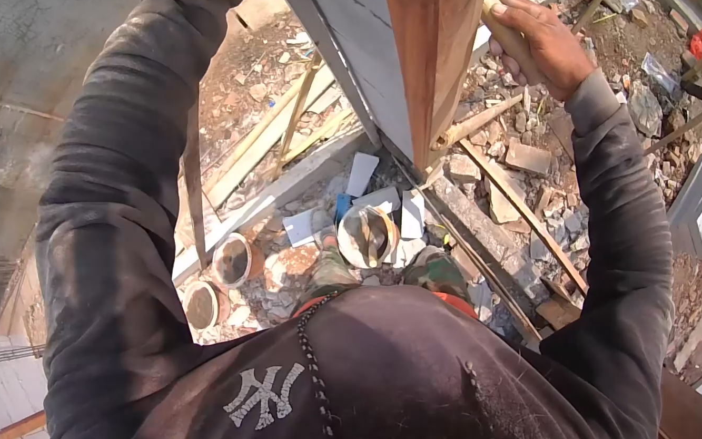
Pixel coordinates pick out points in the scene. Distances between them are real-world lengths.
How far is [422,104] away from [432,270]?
51.1 cm

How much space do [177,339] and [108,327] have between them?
0.231 feet

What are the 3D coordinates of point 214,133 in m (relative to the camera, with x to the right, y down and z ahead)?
(-0.848, -0.531, 1.850)

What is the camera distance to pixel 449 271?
31.60 inches

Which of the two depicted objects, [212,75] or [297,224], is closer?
[297,224]

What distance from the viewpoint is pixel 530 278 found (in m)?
1.219

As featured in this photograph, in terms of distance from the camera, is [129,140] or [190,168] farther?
[190,168]

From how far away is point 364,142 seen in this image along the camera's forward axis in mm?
1463

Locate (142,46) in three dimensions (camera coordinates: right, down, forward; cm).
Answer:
(-15.0, -12.3, 17.4)

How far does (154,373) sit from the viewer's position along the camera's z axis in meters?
0.174

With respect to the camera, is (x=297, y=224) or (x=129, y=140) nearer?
(x=129, y=140)

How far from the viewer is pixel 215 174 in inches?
70.79

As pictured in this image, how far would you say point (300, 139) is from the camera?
1.733 m

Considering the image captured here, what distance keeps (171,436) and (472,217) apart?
1280 millimetres

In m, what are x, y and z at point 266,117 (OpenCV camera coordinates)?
(-0.489, -0.590, 1.784)

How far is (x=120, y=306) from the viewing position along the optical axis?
17.3 cm

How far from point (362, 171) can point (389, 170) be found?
0.424 feet

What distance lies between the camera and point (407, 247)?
1480 millimetres

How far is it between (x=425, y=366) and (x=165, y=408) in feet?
0.669

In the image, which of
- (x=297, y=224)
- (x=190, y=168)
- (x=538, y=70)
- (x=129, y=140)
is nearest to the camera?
(x=129, y=140)

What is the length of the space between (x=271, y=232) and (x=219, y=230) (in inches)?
10.91

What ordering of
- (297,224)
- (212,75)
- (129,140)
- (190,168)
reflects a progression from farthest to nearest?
1. (212,75)
2. (297,224)
3. (190,168)
4. (129,140)

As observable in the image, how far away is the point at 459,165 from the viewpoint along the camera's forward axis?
133.6cm
